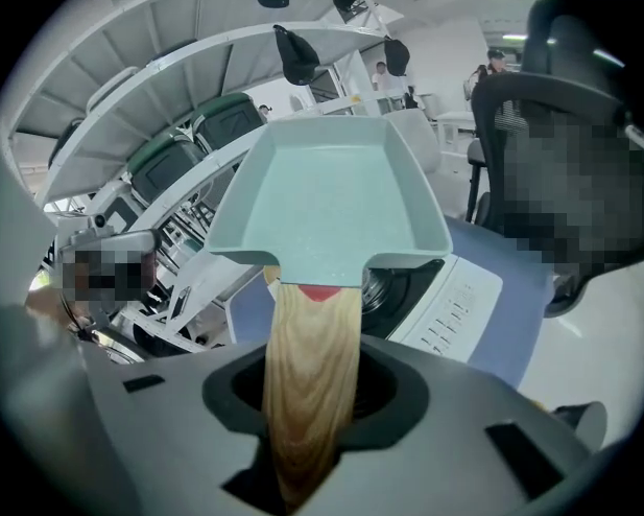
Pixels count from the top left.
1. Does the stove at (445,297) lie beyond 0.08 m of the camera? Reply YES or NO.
YES
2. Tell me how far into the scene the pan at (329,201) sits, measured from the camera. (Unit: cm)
15.2 cm
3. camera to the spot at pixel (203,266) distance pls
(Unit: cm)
74.0 cm
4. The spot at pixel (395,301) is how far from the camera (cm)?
20.5 cm
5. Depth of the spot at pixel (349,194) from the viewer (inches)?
6.1 in
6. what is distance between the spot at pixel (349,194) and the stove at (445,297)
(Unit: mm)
182 mm
